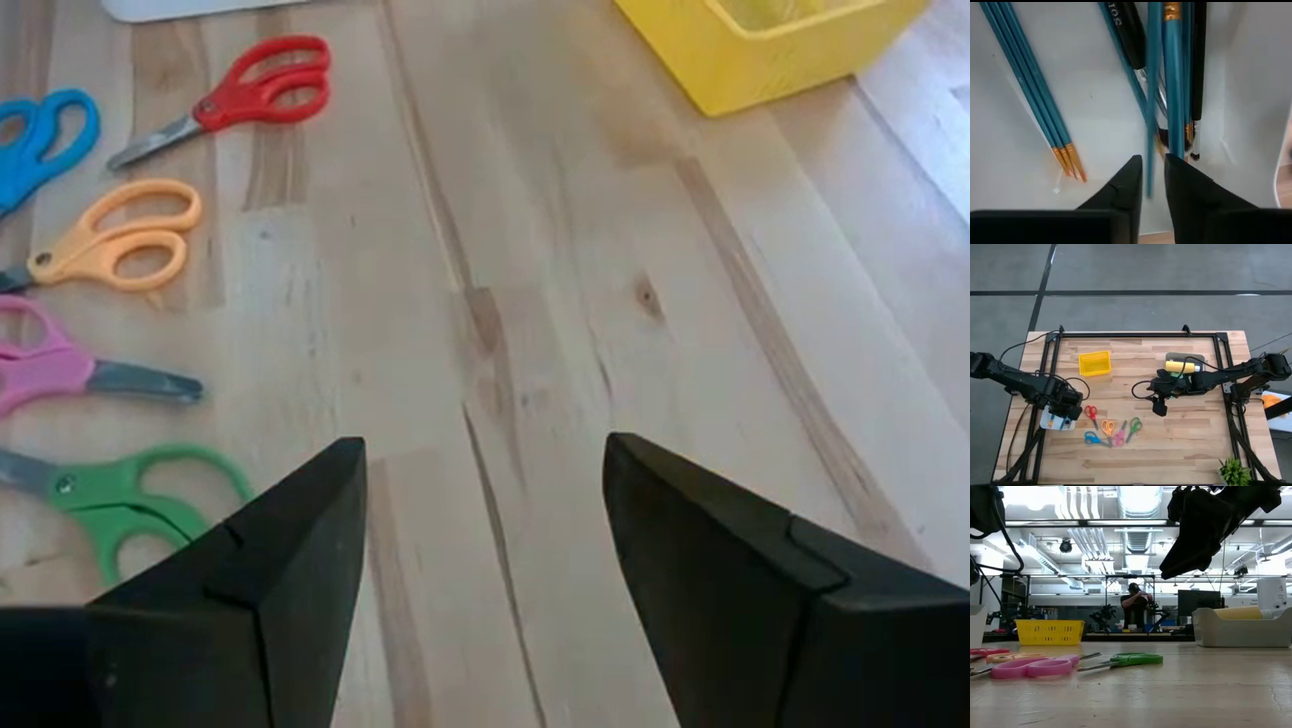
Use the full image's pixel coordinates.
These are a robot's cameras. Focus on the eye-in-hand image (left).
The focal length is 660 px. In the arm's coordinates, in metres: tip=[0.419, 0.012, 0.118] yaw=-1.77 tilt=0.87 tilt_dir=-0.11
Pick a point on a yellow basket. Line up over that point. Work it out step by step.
Yellow basket: pixel (764, 53)
Where the gripper would land: (507, 598)
Gap right in the picture ≈ 0.117 m
Gap up in the picture ≈ 0.207 m
Picture right, in the arm's axes = (cos(yaw), sin(yaw)) = (cos(-1.77), sin(-1.77)) = (-0.198, -0.980)
Picture up, in the arm's axes = (-sin(yaw), cos(yaw)) = (0.980, -0.198)
Move = gap right * picture right + gap up * picture up = 0.117 * (-0.198, -0.980) + 0.207 * (0.980, -0.198) = (0.180, -0.156) m
New position = tip + move = (0.419, 0.012) + (0.180, -0.156) = (0.599, -0.144) m
Distance to move = sqrt(0.180^2 + (-0.156)^2) = 0.238 m
Lined up before moving (within 0.02 m)? 0.238 >= 0.02, so no
